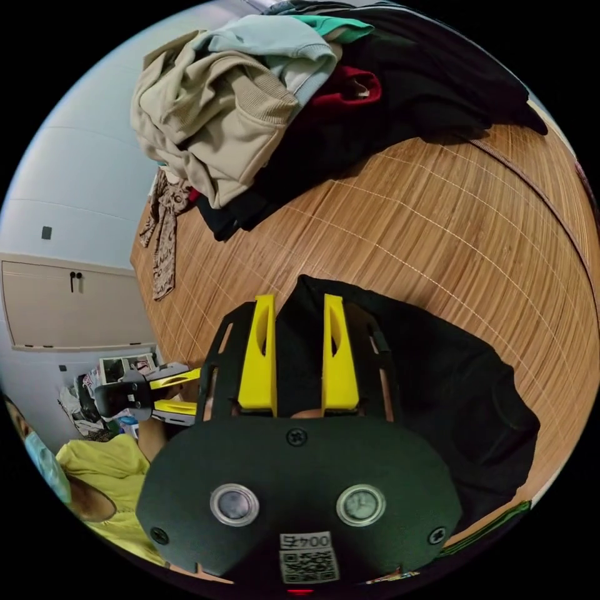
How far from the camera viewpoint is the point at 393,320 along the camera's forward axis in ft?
0.561

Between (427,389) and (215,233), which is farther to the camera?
(215,233)

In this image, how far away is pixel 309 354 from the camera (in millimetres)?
211

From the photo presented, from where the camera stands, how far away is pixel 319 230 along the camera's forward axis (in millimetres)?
237

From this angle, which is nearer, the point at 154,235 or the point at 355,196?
the point at 355,196

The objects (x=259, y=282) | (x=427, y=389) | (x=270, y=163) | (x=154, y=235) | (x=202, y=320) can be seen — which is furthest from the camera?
(x=154, y=235)

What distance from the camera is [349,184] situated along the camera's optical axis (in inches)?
8.52

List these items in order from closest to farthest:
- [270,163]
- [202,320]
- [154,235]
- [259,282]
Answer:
1. [270,163]
2. [259,282]
3. [202,320]
4. [154,235]

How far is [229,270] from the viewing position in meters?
0.316

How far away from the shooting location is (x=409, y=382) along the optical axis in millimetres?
161

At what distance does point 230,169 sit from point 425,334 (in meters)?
0.326

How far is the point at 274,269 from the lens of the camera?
26.9cm

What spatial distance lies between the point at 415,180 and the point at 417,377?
9.88 inches

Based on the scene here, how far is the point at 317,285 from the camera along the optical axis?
0.220 meters

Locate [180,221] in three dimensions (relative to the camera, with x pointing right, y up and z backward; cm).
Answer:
(-39.7, 26.8, -45.4)

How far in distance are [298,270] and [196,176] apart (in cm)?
27.7

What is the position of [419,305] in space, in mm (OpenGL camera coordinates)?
(138, -2, -177)

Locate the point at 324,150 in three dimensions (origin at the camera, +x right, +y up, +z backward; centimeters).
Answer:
(3.1, 20.7, -18.2)

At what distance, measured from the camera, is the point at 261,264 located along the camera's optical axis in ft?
0.921

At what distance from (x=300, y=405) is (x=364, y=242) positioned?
0.229 m

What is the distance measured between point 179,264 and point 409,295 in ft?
1.809

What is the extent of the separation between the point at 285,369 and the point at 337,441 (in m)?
0.190

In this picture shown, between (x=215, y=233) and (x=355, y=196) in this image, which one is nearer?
(x=355, y=196)
